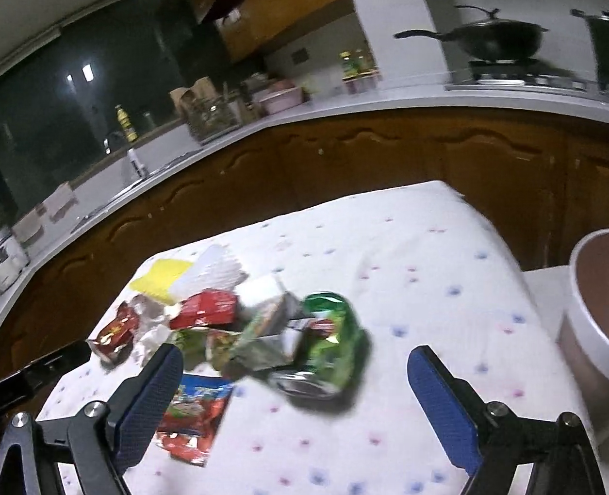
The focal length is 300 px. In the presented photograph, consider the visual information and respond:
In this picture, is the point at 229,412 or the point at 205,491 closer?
the point at 205,491

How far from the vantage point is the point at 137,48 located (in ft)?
4.954

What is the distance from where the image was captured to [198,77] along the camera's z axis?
5.840ft

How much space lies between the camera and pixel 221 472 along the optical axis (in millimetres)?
185

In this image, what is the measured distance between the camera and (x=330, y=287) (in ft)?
1.141

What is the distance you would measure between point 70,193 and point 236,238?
1.578m

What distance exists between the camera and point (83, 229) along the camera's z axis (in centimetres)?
110.5

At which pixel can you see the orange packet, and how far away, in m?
(195,411), 0.224 m

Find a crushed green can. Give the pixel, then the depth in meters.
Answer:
(328, 348), 0.218 meters

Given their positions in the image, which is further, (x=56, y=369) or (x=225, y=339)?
(x=225, y=339)

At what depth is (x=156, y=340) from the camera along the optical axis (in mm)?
321

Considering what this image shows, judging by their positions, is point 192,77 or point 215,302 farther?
point 192,77

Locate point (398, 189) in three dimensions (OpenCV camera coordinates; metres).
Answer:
(0.164, -0.102, 0.501)

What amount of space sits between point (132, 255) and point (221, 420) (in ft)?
4.177

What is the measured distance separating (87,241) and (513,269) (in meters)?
1.517

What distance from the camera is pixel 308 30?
1.443m

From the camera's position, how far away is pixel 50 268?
3.401 ft

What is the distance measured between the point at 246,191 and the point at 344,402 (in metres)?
1.391

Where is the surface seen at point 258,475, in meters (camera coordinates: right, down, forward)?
(-0.034, 0.174, 0.178)
